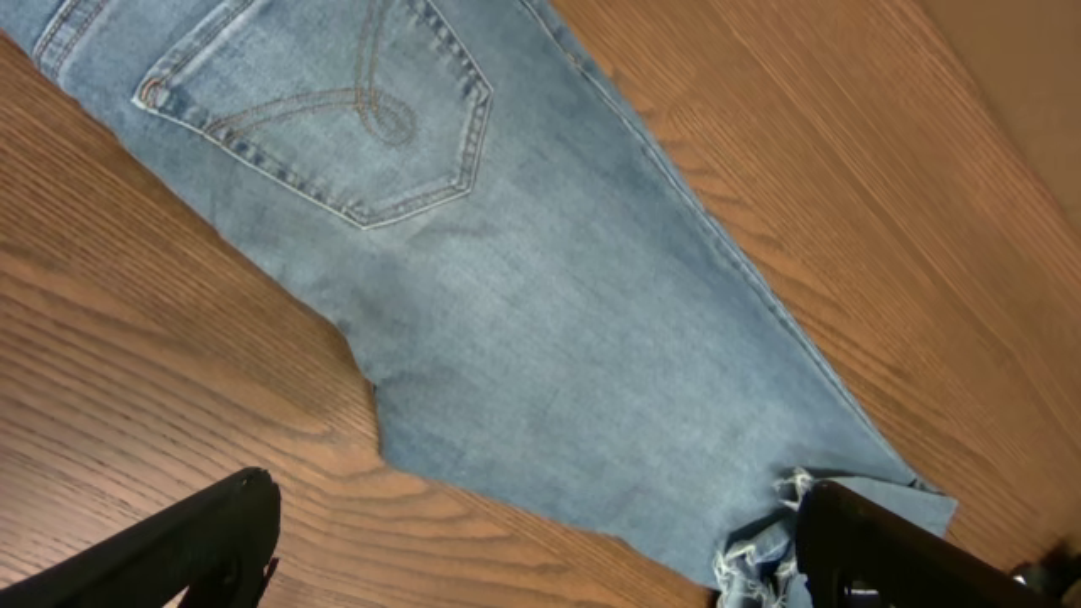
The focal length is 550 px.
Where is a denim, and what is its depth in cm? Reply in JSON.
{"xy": [402, 144], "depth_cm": 31.2}
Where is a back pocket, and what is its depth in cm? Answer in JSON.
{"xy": [331, 86], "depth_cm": 29.5}
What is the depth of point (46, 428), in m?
0.258
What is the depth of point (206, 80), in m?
0.273
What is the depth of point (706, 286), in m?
0.395
